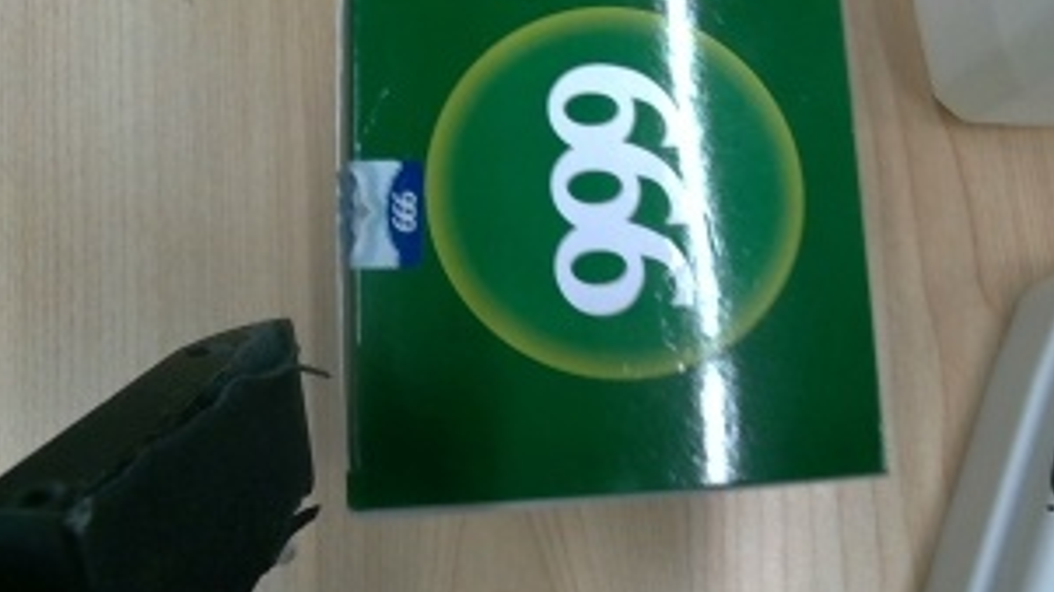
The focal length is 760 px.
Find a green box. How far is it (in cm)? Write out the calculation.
Pixel: (611, 310)
Edges: (346, 210), (861, 201)
Apparent size = √((861 − 346)² + (210 − 201)²) = 515 px
True size ≈ 7.4 cm
Distance = focal length × true size ÷ apparent size = 760 × 7.4 ÷ 515 = 10.9 cm
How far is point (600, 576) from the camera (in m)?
0.174
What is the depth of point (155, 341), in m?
0.169
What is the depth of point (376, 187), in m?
0.105
